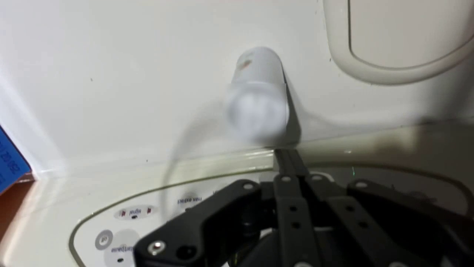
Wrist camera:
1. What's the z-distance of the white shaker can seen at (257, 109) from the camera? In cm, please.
16.7 centimetres.
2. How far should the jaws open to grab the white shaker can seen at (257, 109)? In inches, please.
1.4 inches.
